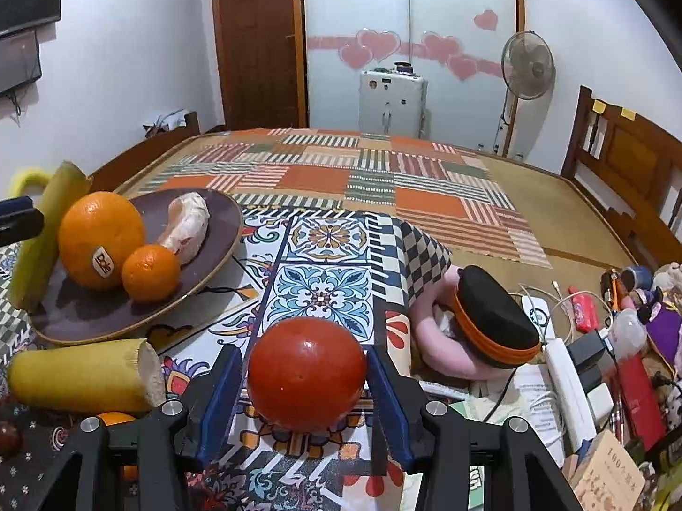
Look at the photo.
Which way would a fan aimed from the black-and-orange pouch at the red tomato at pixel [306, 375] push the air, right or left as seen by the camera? Left.
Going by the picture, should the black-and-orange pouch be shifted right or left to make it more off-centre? Right.
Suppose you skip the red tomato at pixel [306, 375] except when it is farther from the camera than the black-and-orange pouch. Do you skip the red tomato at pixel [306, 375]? Yes.
